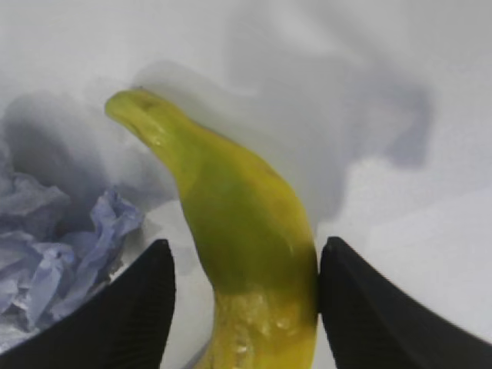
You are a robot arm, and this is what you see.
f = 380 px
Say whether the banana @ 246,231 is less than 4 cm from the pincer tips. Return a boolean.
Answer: True
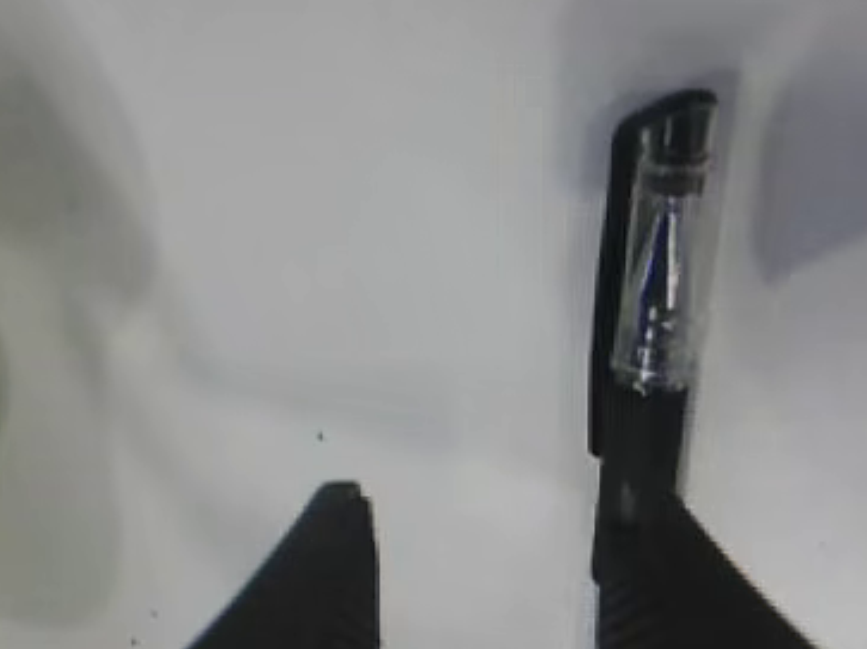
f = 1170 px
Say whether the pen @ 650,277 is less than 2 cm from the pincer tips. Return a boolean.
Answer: False
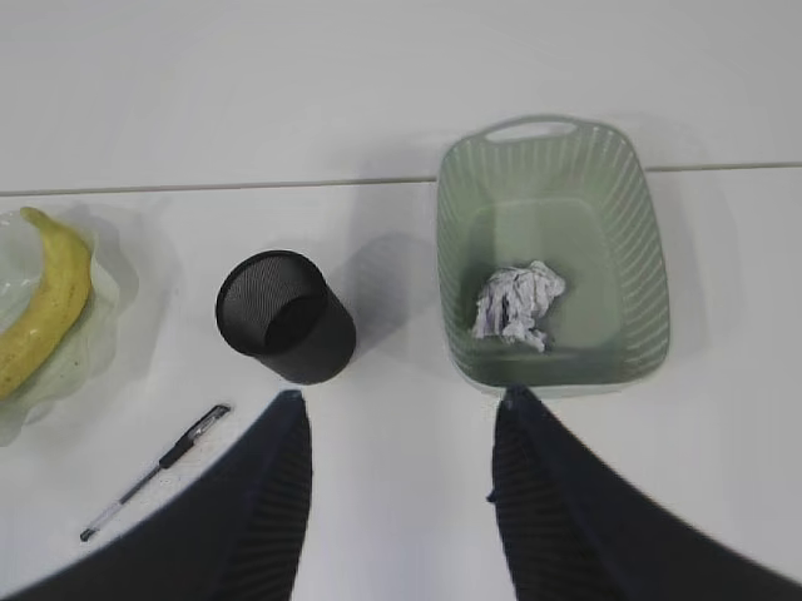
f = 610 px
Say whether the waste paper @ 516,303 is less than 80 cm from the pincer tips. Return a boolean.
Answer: True
